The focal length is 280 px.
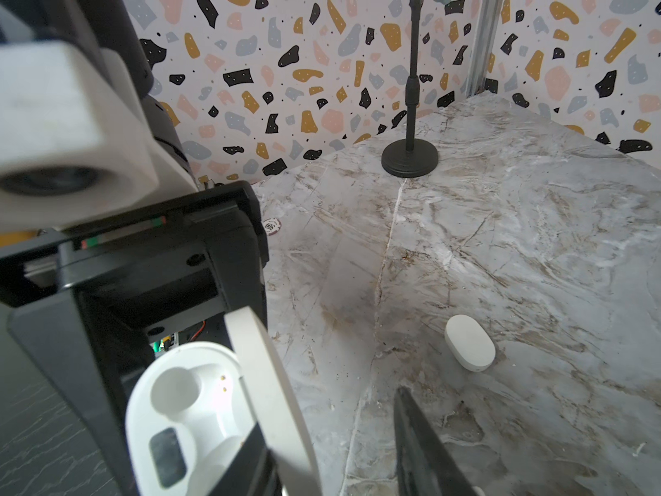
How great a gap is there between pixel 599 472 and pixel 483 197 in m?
0.36

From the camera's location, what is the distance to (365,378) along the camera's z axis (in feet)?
1.08

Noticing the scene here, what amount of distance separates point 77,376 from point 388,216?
1.459 ft

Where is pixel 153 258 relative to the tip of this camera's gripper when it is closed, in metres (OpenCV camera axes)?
(-0.073, -0.046, 0.019)

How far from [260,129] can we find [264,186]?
0.410ft

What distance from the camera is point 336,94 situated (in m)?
0.64

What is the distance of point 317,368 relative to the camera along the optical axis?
1.141 ft

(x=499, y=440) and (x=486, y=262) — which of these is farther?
(x=486, y=262)

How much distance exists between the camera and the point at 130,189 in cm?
7.2

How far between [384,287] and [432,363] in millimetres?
113

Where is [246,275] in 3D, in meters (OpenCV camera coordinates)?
(-0.036, 0.011, 0.121)

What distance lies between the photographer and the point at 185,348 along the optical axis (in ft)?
0.32

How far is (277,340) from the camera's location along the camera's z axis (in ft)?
1.24

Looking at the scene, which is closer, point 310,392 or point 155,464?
point 155,464

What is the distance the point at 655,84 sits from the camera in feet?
1.43

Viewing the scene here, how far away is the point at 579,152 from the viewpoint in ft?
1.67

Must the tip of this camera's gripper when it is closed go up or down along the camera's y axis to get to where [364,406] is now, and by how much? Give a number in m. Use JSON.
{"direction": "down", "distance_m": 0.116}

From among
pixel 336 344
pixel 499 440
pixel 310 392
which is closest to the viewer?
pixel 499 440

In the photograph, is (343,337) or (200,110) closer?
(343,337)

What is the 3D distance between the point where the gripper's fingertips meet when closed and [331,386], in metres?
0.26

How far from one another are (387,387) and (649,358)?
28.5 cm

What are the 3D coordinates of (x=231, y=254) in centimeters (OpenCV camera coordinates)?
(-4.2, 0.3, 12.2)

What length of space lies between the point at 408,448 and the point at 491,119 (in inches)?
28.69

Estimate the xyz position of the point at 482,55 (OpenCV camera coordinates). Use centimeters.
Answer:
(38.7, -45.8, 68.5)

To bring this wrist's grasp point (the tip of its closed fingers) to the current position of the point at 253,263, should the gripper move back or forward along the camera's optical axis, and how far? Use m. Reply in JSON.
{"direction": "forward", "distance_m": 0.028}

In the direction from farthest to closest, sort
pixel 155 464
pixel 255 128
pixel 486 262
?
pixel 255 128 → pixel 486 262 → pixel 155 464

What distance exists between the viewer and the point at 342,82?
628 mm
